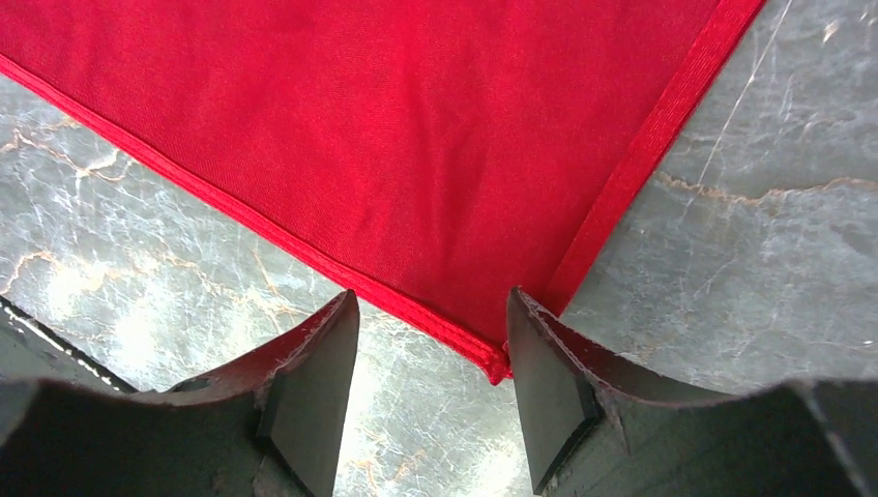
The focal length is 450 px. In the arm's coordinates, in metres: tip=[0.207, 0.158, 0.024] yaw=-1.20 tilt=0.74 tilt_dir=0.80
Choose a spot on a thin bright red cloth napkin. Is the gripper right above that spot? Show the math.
Thin bright red cloth napkin: at (428, 137)
Where the gripper would land: (449, 285)
Error right in the picture ≈ -0.009 m
Error up in the picture ≈ 0.053 m
Picture right, in the arm's axes = (cos(yaw), sin(yaw)) = (cos(-1.20), sin(-1.20)) = (0.362, -0.932)
Picture up, in the arm's axes = (-sin(yaw), cos(yaw)) = (0.932, 0.362)
Move = error right * picture right + error up * picture up = -0.009 * (0.362, -0.932) + 0.053 * (0.932, 0.362) = (0.046, 0.028) m
Goal = tip + move = (0.207, 0.158) + (0.046, 0.028) = (0.253, 0.186) m
Length of the move = sqrt(0.046^2 + 0.028^2) = 0.054 m
Lined up (within 0.02 m)? 0.054 >= 0.02, so no
